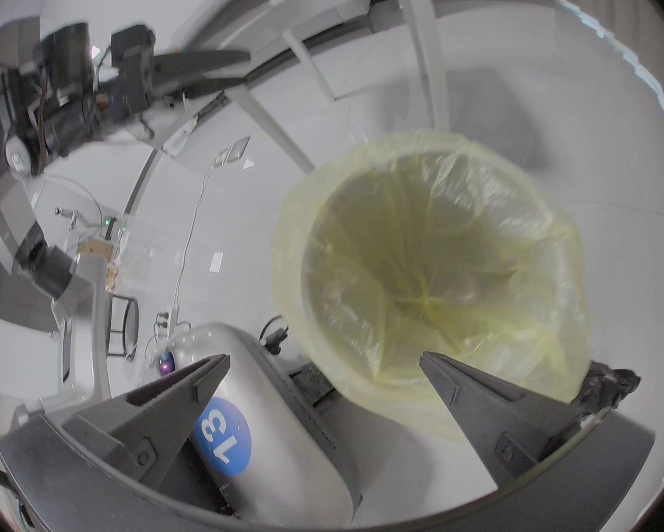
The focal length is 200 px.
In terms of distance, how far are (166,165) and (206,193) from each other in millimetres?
1687

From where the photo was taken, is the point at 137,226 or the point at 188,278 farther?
the point at 137,226

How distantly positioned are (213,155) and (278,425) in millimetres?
1320

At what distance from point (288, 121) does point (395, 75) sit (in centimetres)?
44.5

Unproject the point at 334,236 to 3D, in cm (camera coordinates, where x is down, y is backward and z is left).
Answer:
(-3.1, -21.5, -0.3)

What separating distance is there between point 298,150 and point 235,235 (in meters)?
0.379

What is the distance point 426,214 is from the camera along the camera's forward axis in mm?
209

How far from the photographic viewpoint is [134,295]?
1182mm

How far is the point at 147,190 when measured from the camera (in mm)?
1972

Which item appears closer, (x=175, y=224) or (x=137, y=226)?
(x=175, y=224)

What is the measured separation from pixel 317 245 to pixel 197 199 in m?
1.055

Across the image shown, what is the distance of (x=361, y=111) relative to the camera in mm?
544

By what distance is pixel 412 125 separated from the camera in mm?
450

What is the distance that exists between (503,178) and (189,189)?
4.639 feet

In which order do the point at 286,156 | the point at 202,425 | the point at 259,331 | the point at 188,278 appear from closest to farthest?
the point at 202,425 → the point at 259,331 → the point at 286,156 → the point at 188,278

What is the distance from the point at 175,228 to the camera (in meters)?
0.987

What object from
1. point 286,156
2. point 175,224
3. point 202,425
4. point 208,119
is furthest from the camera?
point 208,119

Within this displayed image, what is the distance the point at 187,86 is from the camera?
5.73 inches

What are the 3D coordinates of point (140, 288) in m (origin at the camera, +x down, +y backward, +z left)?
(0.181, -1.119, 1.366)

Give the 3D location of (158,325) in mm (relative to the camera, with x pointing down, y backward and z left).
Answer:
(279, -730, 776)

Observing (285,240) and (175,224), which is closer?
(285,240)

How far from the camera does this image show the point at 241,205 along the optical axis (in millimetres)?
697

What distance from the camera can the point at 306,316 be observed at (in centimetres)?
17.9
